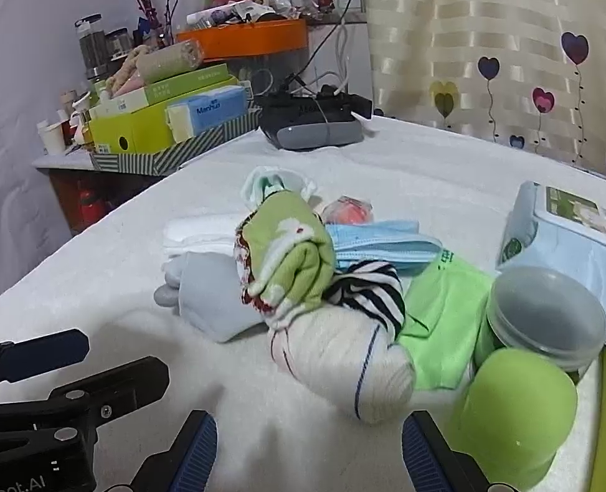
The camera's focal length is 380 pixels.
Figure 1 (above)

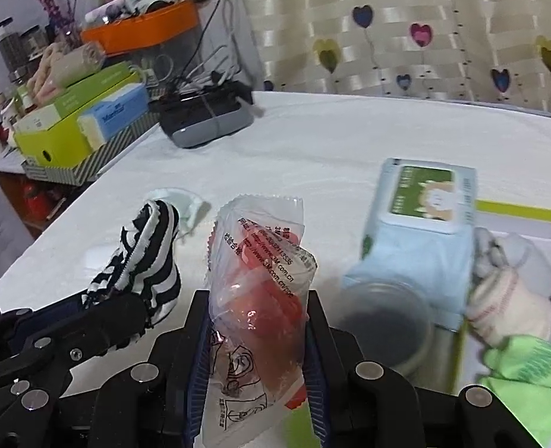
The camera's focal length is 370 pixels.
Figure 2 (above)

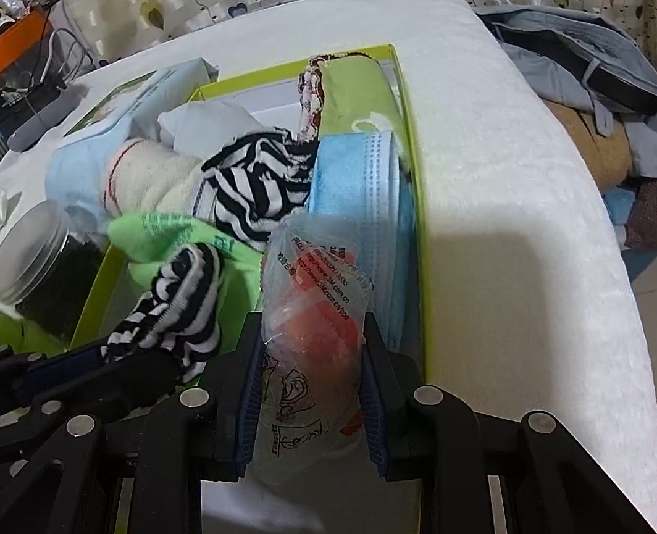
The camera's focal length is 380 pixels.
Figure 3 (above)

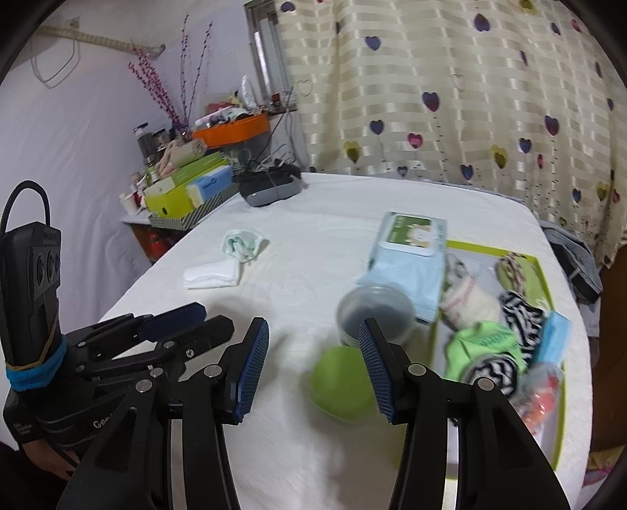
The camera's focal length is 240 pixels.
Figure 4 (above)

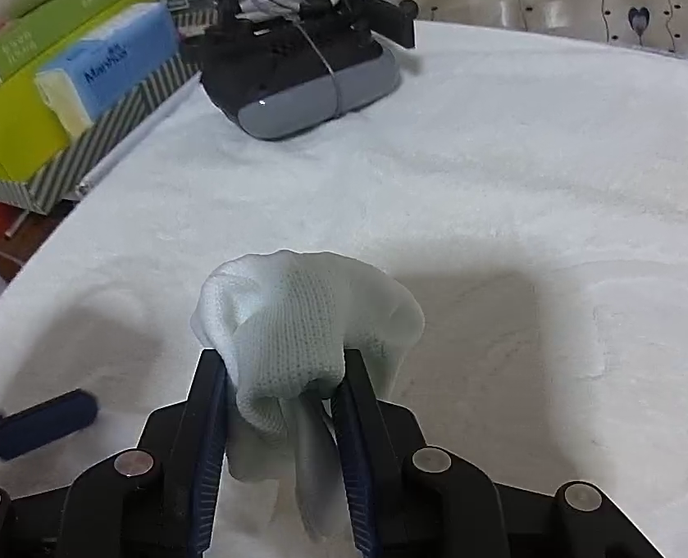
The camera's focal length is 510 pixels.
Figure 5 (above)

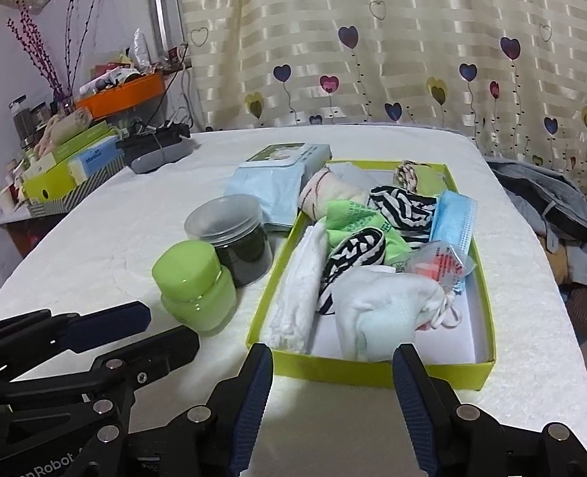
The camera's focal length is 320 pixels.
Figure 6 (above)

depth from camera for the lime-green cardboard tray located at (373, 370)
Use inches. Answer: 7
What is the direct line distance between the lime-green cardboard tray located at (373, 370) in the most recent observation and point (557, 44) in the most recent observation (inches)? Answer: 36
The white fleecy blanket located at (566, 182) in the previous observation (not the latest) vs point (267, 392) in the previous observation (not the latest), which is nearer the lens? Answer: point (267, 392) in the previous observation (not the latest)
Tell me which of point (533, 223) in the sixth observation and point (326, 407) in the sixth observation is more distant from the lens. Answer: point (533, 223) in the sixth observation
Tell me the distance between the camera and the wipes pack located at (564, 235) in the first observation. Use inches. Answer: 8
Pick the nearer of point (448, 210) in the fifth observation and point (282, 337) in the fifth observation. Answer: point (282, 337) in the fifth observation
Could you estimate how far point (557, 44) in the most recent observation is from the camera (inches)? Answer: 19
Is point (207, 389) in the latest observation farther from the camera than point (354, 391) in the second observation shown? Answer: yes
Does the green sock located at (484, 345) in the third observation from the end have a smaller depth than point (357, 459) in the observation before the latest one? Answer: no
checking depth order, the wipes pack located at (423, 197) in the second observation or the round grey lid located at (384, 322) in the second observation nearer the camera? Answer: round grey lid
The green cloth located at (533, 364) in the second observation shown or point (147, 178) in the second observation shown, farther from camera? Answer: point (147, 178) in the second observation shown
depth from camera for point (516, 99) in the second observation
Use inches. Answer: 23
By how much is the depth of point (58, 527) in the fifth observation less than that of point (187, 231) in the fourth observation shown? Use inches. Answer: 20
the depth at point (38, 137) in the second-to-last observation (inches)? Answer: 16
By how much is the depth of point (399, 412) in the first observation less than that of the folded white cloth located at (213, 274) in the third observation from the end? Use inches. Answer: 6
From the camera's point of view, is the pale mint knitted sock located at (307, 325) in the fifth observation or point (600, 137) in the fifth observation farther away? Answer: point (600, 137) in the fifth observation
